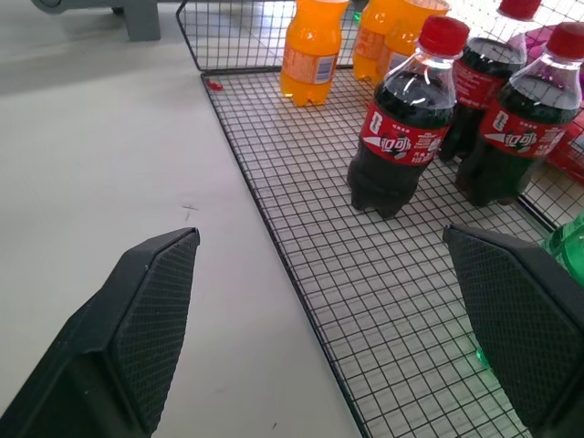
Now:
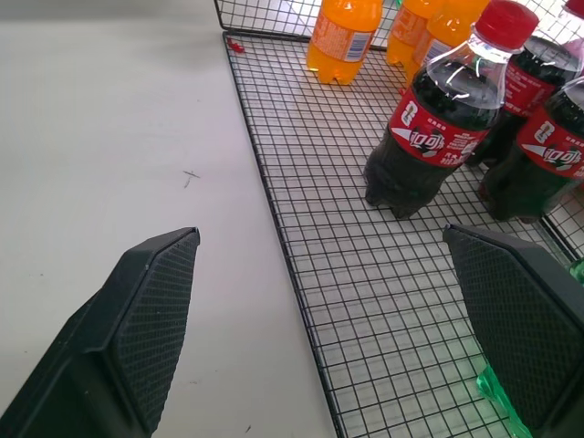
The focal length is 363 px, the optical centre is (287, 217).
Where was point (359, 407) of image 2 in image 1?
[372, 392]
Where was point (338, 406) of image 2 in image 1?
[353, 394]
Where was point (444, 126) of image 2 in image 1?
[408, 129]
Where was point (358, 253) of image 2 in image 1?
[352, 254]
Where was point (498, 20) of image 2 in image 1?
[435, 34]
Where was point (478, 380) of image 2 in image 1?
[478, 354]
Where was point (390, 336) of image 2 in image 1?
[391, 325]
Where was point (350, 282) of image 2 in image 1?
[349, 282]
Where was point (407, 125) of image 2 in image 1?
[376, 133]
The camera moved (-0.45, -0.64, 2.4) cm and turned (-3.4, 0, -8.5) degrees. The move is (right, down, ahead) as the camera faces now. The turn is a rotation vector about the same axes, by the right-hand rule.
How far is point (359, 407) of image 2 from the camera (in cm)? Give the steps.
In image 1: (372, 392)
Lens distortion: small
Without the rotation = (372, 392) rotated by (3.4, 0, 8.5) degrees = (345, 376)
Parallax in y = 376 - 407 = -31 px
Pixels from centre = 376 - 217 = 159 px
Depth = (focal length * move down - pixels from centre * move ahead) / parallax = (363 * (-0.64) - 159 * 2.4) / (-31) = (-232.32 - 381.6) / (-31) = -613.92 / (-31) = 19.8 cm
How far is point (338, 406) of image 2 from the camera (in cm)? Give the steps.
In image 1: (353, 394)
Lens distortion: small
Without the rotation = (353, 394) rotated by (3.4, 0, 8.5) degrees = (327, 376)
Parallax in y = 376 - 406 = -30 px
Pixels from centre = 376 - 217 = 159 px
Depth = (focal length * move down - pixels from centre * move ahead) / parallax = (363 * (-0.64) - 159 * 2.4) / (-30) = (-232.32 - 381.6) / (-30) = -613.92 / (-30) = 20.5 cm
